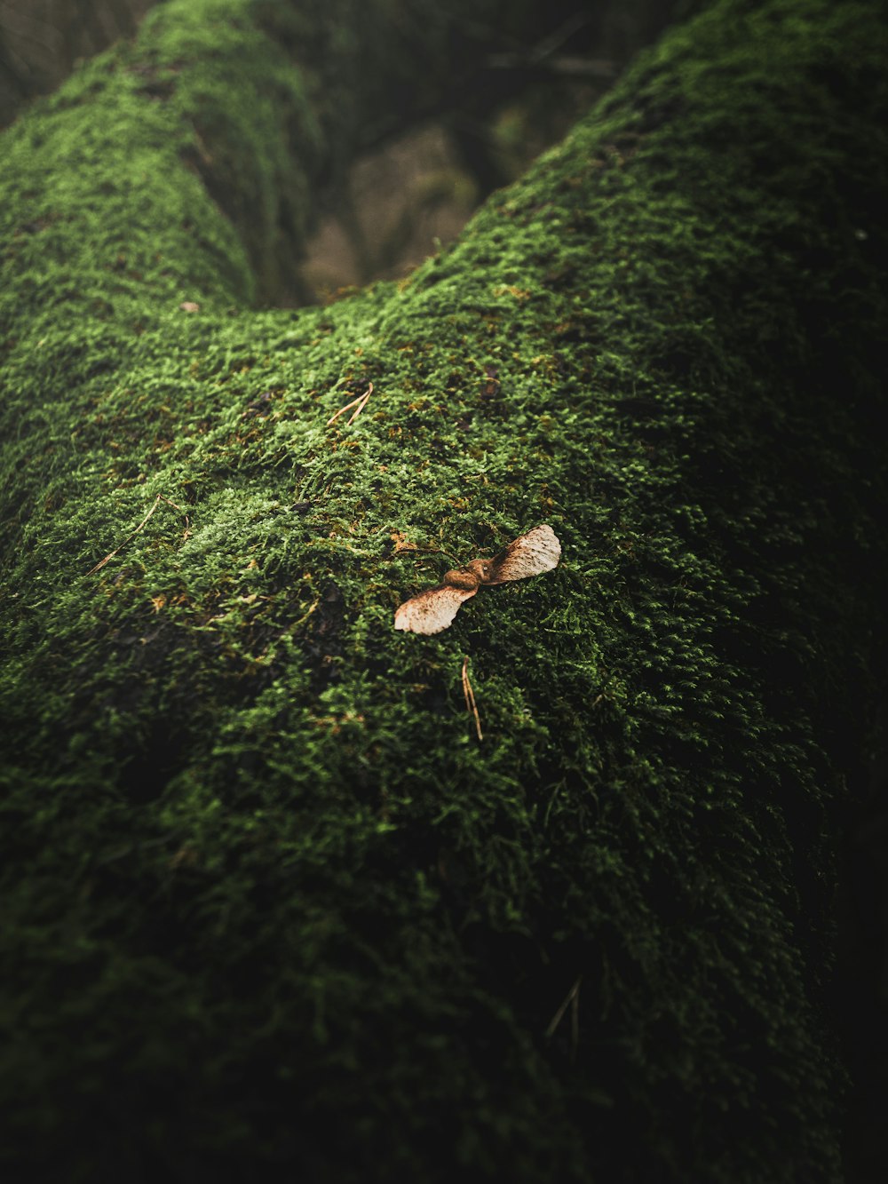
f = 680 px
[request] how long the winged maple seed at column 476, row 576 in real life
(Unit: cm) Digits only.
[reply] 6.8
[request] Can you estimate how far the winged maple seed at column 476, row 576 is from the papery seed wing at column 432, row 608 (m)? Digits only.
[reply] 0.024
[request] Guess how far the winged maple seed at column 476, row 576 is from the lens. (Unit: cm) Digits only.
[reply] 25.1
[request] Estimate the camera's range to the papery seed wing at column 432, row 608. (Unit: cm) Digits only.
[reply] 23.8
